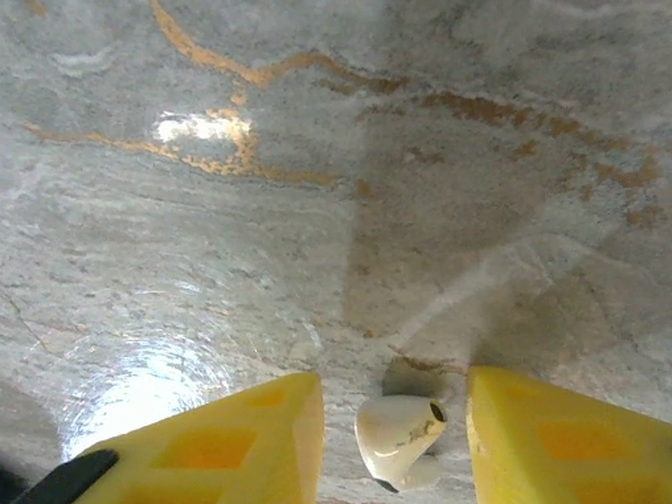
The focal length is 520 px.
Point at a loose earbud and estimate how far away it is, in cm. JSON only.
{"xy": [401, 434], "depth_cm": 9.0}
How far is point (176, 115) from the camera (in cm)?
6.7
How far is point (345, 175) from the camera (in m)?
0.070
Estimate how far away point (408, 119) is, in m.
0.064
